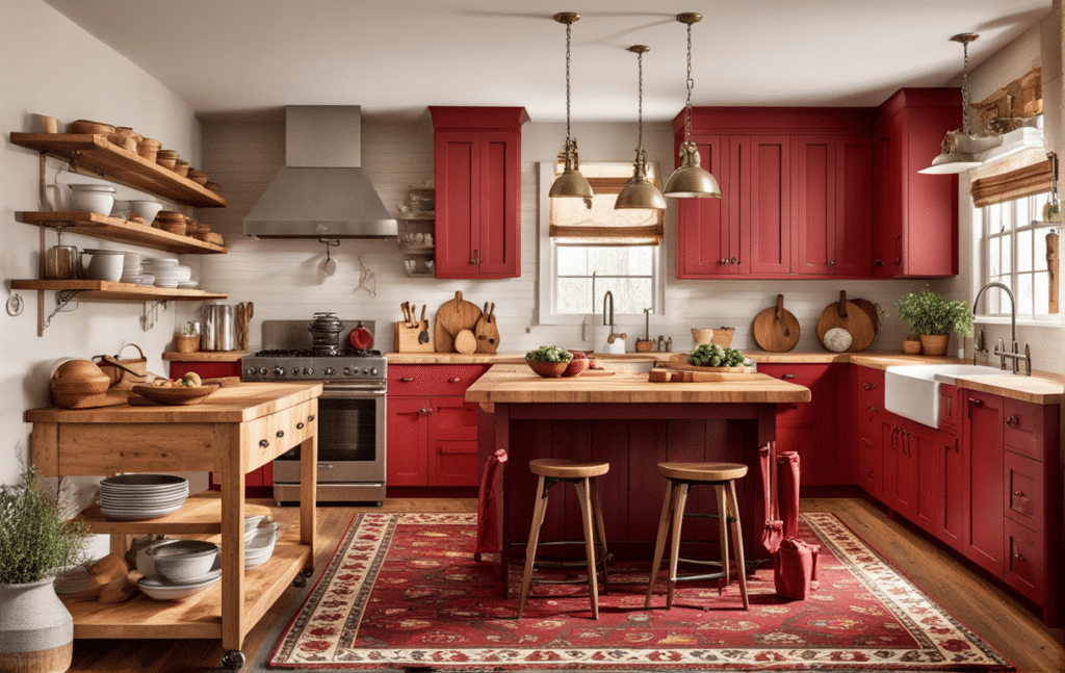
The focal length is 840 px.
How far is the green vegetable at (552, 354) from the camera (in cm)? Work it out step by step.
Opposite edges: (526, 353), (573, 356)
Real span ~ 23.6 cm
Span in pixels = sqrt((573 - 526)**2 + (356 - 353)**2) = 47 px
Distance = focal length * real span / span in pixels = 840 * 23.6 / 47 = 421.8 cm
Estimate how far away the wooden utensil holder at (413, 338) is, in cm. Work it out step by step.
Opposite edges: (394, 337), (432, 337)
Real span ~ 29.5 cm
Span in pixels = 432 - 394 = 38 px
Distance = focal length * real span / span in pixels = 840 * 29.5 / 38 = 652.1 cm
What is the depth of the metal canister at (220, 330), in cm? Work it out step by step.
Opposite edges: (218, 303), (218, 351)
Real span ~ 35.2 cm
Span in pixels = 351 - 303 = 48 px
Distance = focal length * real span / span in pixels = 840 * 35.2 / 48 = 616.0 cm
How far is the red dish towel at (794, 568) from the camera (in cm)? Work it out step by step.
Opposite edges: (796, 538), (796, 599)
Real span ~ 27.3 cm
Span in pixels = 599 - 538 = 61 px
Distance = focal length * real span / span in pixels = 840 * 27.3 / 61 = 375.9 cm
